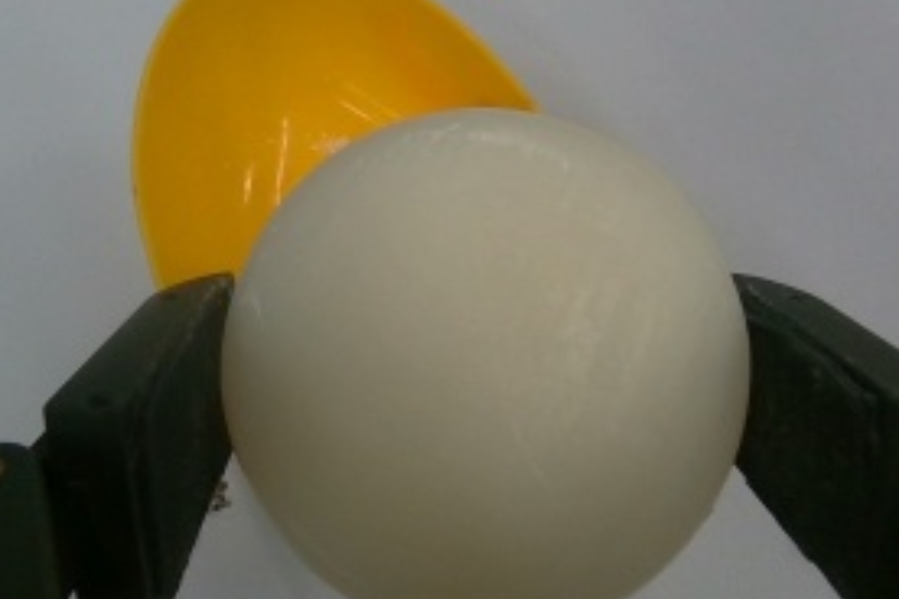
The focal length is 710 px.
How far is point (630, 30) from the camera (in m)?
0.189
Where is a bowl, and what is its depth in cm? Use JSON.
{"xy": [268, 89], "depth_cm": 15.0}
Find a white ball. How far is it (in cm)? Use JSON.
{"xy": [486, 366], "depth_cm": 7.9}
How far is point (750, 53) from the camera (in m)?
0.186
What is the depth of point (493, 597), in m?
0.080
